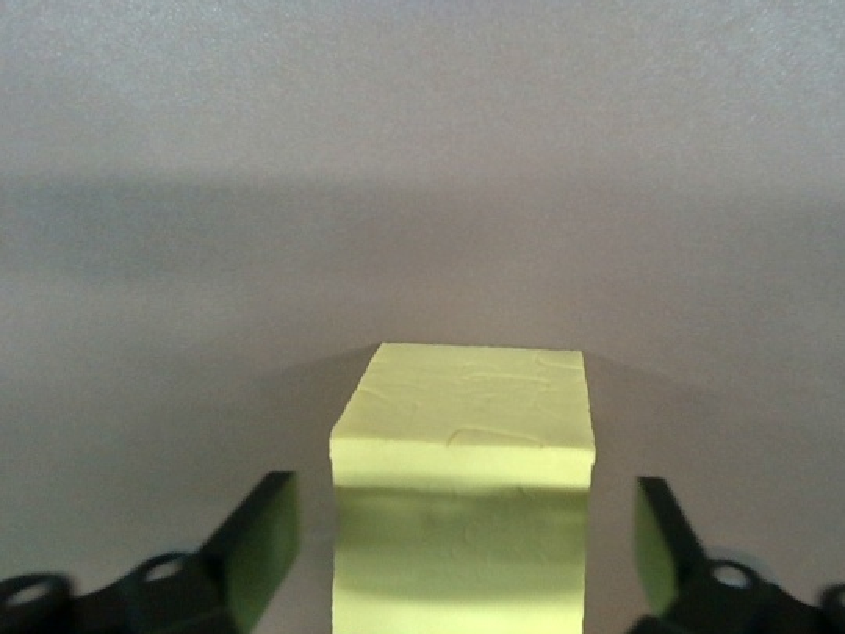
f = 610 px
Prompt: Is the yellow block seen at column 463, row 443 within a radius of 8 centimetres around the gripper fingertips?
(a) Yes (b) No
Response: a

